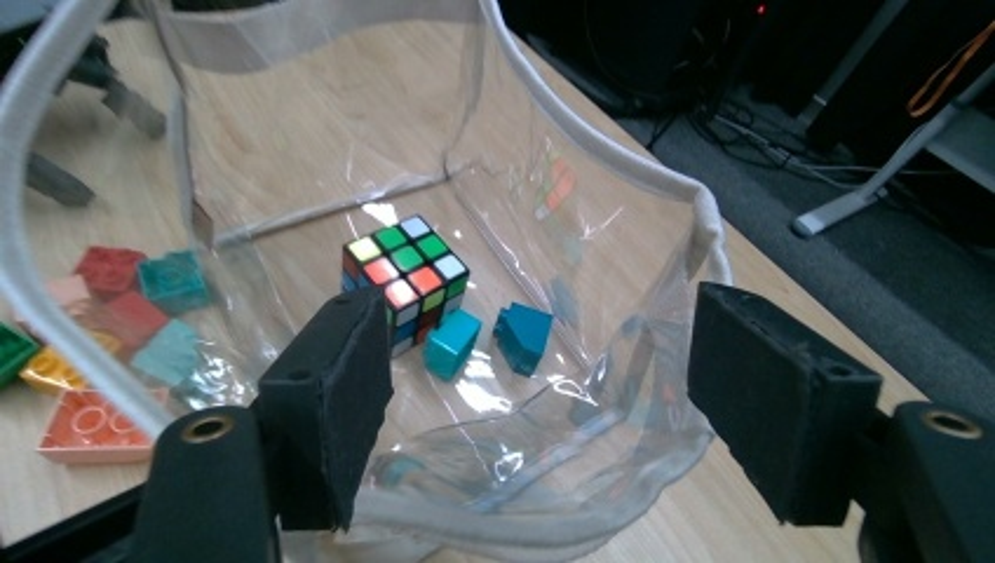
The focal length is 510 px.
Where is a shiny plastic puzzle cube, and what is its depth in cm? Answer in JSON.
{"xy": [402, 259], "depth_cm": 30.1}
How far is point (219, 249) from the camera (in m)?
0.347
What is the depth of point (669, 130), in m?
1.782
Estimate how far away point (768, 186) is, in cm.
169.5
